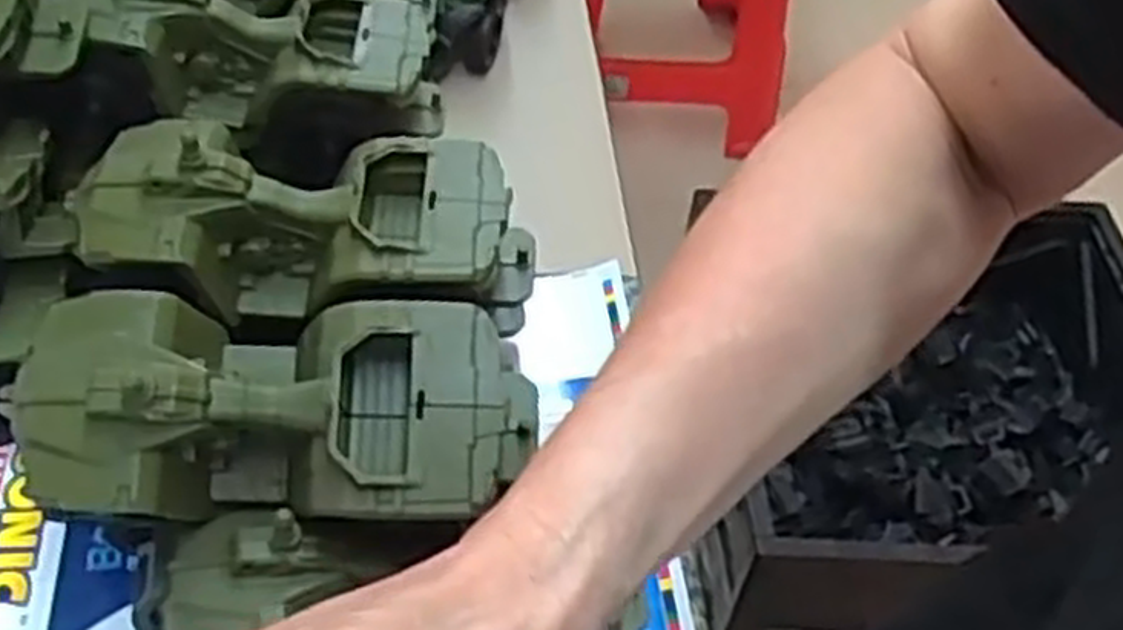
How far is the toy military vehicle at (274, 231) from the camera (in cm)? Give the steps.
Edge pixels: (67, 210), (534, 246)
Physical size ≈ 19.5 cm
Size in the image = √((534 - 67)² + (246 - 210)²) = 468 px
Focal length ≈ 1210 px
Depth = focal length × physical size / size in the image = 1210 × 19.5 / 468 = 50.4 cm
